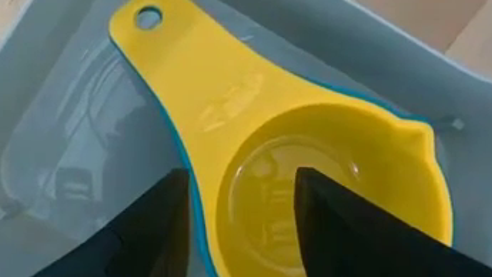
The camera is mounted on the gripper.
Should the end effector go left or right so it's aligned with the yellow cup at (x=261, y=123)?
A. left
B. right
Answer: B
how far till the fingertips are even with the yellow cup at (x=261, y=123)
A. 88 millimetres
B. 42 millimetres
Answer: B
